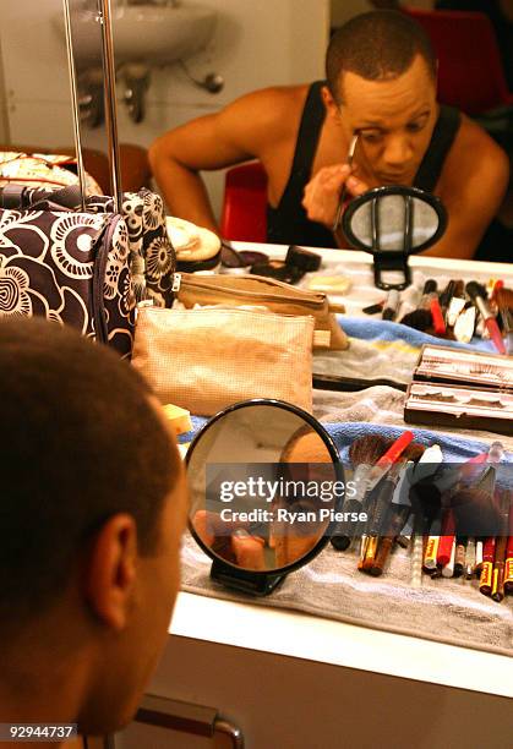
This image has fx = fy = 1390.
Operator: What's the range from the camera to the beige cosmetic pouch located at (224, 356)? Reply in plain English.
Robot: From where the picture was taken, the beige cosmetic pouch located at (224, 356) is about 1.51 m away.
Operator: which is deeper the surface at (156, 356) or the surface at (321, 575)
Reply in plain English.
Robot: Looking at the surface at (156, 356) and the surface at (321, 575), the one further back is the surface at (156, 356).
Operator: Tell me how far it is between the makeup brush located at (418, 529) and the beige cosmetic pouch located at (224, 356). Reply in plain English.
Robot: Between the makeup brush located at (418, 529) and the beige cosmetic pouch located at (224, 356), the distance is 0.31 m.
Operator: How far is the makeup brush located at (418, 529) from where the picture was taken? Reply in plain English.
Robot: From the viewpoint of this photo, the makeup brush located at (418, 529) is 1.32 m away.
